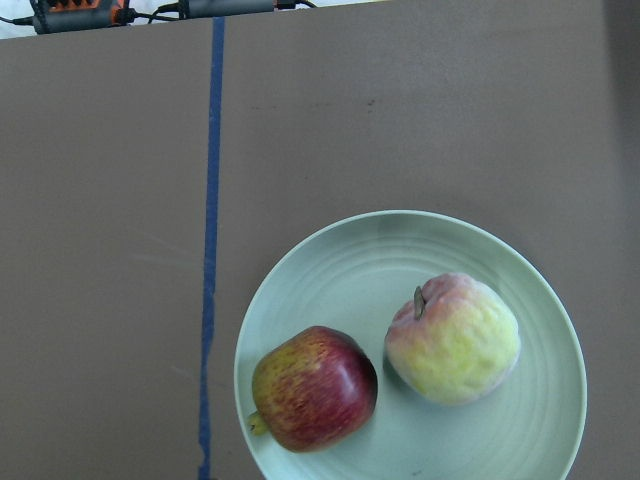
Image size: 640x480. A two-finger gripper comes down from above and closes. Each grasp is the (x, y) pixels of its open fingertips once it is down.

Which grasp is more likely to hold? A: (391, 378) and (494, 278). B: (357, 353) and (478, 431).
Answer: A

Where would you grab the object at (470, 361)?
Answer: [[384, 365], [520, 311]]

